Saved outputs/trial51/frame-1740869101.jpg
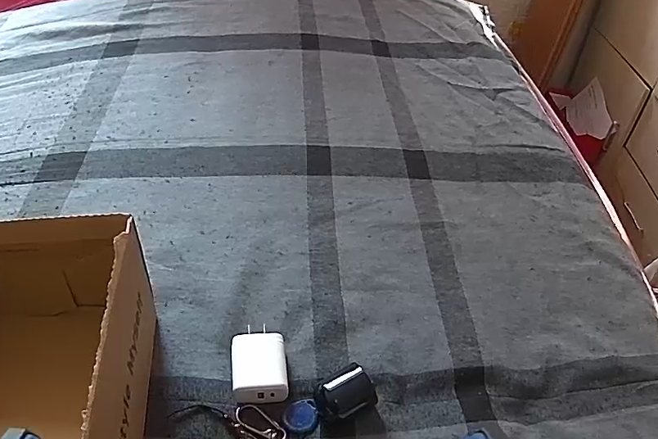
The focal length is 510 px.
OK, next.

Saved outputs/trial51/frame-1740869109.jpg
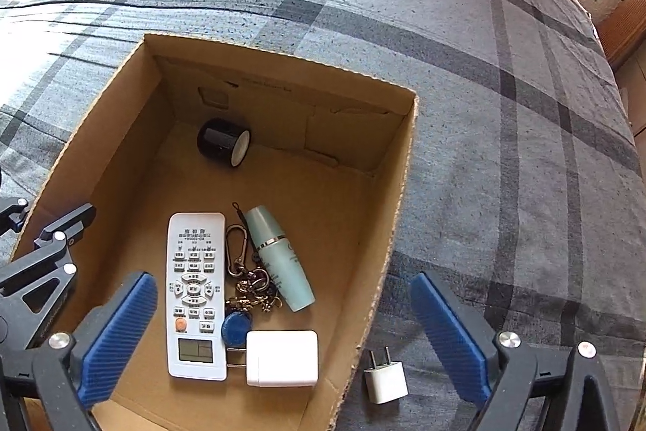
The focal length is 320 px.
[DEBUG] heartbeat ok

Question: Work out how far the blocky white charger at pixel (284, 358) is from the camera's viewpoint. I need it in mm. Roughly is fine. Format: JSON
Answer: {"value_mm": 198}

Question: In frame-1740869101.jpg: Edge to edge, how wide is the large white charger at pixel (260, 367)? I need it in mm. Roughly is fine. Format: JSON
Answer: {"value_mm": 44}

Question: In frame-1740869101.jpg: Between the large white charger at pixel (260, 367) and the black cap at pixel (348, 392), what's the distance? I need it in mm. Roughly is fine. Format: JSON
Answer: {"value_mm": 70}

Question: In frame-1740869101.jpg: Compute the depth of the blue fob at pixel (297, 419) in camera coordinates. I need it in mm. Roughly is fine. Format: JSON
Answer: {"value_mm": 376}

